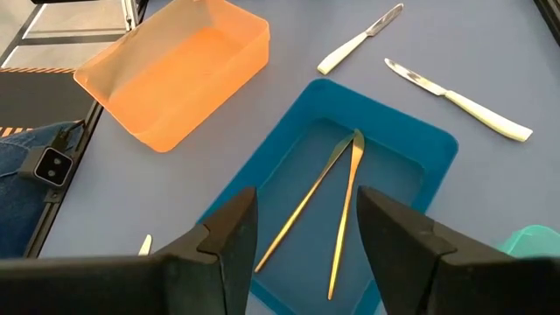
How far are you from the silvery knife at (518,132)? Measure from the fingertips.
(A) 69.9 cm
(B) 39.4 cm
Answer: B
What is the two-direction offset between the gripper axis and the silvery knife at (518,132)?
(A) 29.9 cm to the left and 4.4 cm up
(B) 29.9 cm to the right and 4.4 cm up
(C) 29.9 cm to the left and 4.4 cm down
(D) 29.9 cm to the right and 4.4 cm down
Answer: D
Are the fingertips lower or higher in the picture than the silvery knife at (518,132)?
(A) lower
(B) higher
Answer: A
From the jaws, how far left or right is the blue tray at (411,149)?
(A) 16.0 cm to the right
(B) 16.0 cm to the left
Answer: A
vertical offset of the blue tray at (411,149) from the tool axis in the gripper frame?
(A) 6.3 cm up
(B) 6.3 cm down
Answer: B
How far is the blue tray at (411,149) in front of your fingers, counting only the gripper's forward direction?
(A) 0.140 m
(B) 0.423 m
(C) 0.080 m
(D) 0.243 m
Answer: D
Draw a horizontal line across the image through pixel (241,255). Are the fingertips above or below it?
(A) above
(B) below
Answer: A
